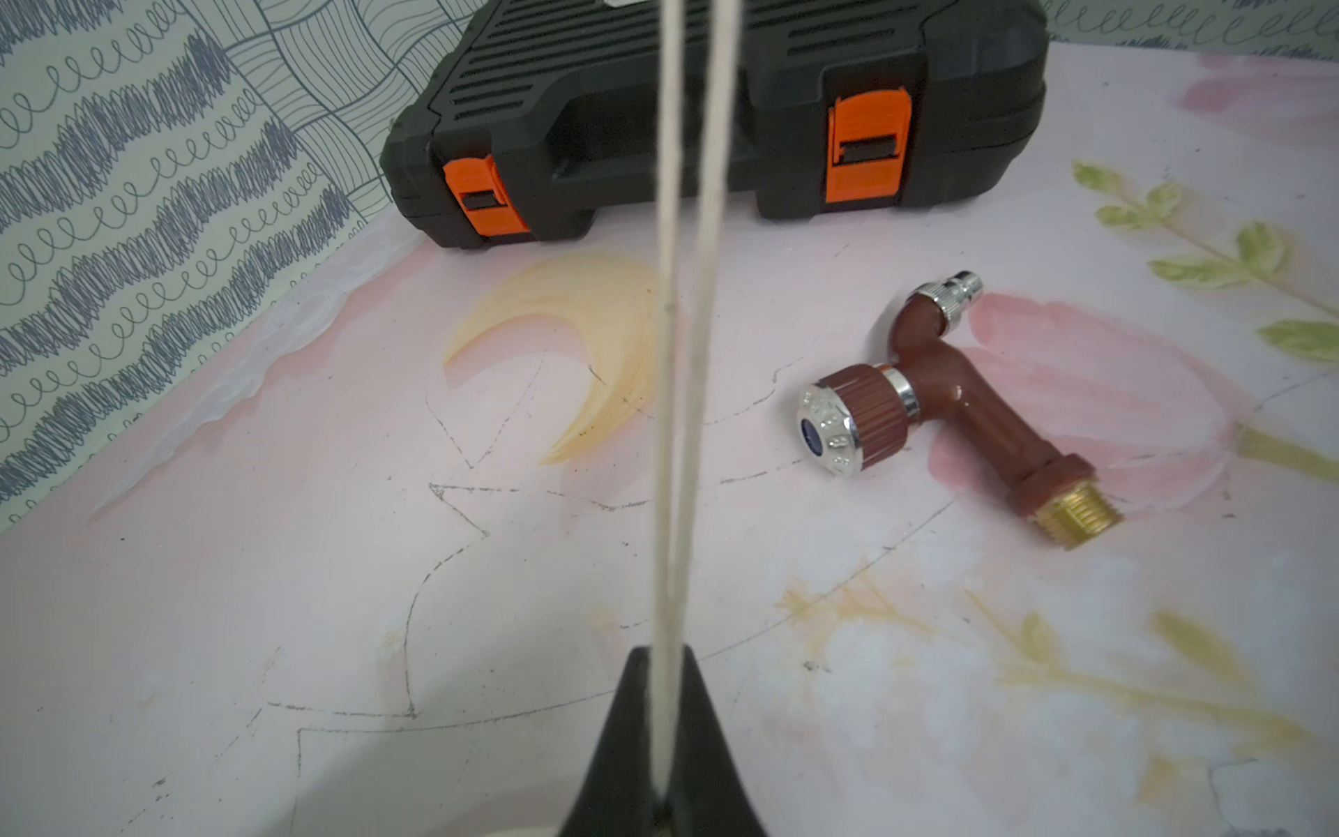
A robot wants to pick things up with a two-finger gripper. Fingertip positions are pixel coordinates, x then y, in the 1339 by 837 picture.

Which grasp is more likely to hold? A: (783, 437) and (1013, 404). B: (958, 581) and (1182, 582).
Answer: A

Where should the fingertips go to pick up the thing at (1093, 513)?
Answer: [[780, 430], [1005, 394]]

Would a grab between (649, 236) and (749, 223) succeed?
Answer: No

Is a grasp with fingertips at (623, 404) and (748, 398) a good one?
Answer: Yes

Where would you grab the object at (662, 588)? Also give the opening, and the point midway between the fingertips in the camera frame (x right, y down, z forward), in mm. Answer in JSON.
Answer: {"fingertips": [[620, 421], [750, 398]], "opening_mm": 66, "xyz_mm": [11, 1, 233]}

